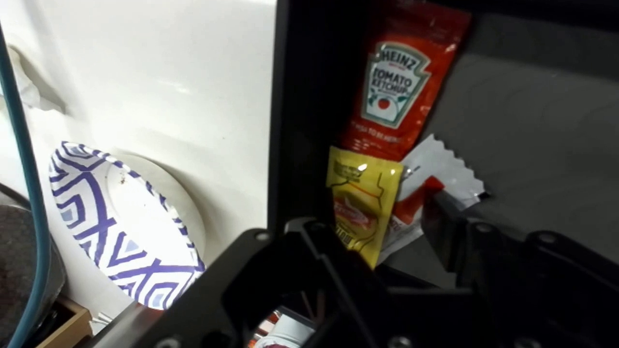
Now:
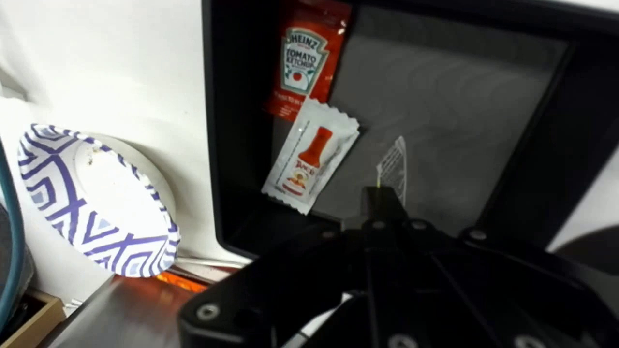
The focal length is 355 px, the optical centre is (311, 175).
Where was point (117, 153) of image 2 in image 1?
[146, 181]
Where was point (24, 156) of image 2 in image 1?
[55, 173]
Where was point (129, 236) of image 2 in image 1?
[156, 261]
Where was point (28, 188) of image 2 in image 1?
[58, 205]
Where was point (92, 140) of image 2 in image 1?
[120, 164]
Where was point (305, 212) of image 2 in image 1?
hidden
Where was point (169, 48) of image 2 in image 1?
[211, 66]
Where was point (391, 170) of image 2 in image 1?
hidden
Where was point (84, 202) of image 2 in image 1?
[114, 221]
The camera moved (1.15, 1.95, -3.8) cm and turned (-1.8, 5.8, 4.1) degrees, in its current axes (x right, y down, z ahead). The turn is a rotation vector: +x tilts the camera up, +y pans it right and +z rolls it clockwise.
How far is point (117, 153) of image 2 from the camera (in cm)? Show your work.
Match in image 1: (146, 181)
Lens distortion: small
Without the rotation = (146, 181) rotated by (1.8, -5.8, -4.1) degrees = (101, 184)
Disparity in y = 184 − 153 = 31 px
Pixels from centre = 184 − 175 = 9 px
Depth = (focal length × move down − pixels from centre × move ahead) ÷ disparity = (355 × 1.95 − 9 × (-3.8)) ÷ 31 = (692.25 − (-34.2)) ÷ 31 = 726.45 ÷ 31 = 23.4 cm
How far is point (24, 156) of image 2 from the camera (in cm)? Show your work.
Match in image 1: (55, 173)
Lens distortion: small
Without the rotation = (55, 173) rotated by (1.8, -5.8, -4.1) degrees = (-4, 182)
Disparity in x = -4 − 24 = -28 px
Pixels from centre = -4 − 311 = -315 px
Depth = (focal length × move right − pixels from centre × move ahead) ÷ disparity = (355 × 1.15 − (-315) × (-3.8)) ÷ (-28) = (408.25 − 1197) ÷ (-28) = -788.75 ÷ (-28) = 28.2 cm
